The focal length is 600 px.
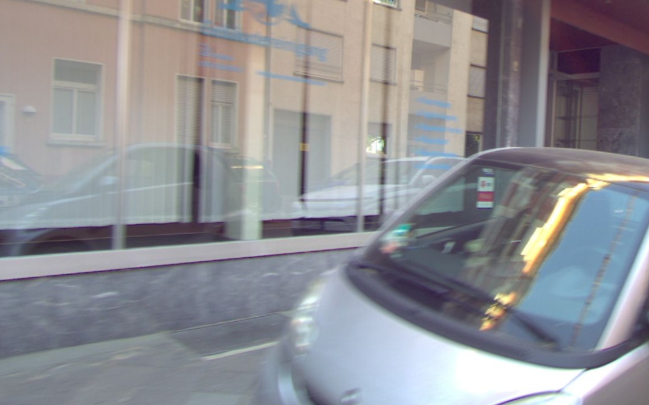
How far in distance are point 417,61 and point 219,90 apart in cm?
254

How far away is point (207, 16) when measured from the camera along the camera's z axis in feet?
15.1

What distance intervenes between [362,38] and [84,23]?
106 inches

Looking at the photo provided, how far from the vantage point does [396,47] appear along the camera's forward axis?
257 inches

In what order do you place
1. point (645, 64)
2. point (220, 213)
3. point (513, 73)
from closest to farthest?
1. point (220, 213)
2. point (513, 73)
3. point (645, 64)

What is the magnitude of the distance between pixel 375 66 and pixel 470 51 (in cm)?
173

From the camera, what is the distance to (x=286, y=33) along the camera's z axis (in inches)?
199

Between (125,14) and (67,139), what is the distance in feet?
3.26

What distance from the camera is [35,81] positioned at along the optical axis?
173 inches

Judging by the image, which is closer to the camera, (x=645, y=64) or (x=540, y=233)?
(x=540, y=233)

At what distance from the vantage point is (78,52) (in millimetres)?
4575

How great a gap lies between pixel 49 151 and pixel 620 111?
8.52m

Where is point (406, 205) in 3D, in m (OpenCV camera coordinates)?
(0.41, 0.01, 2.94)

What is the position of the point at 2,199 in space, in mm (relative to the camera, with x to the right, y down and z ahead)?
(-2144, -25, 4355)

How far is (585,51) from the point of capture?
10017mm

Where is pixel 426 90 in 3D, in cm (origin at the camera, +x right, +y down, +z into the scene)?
(121, -126, 688)

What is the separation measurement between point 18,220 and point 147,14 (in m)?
1.75

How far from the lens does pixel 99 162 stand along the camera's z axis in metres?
4.72

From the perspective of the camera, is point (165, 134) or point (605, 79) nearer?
point (165, 134)

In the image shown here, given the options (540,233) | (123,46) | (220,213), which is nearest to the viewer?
(540,233)

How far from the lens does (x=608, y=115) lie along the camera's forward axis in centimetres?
960

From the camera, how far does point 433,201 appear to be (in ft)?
9.40

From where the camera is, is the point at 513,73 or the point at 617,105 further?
the point at 617,105
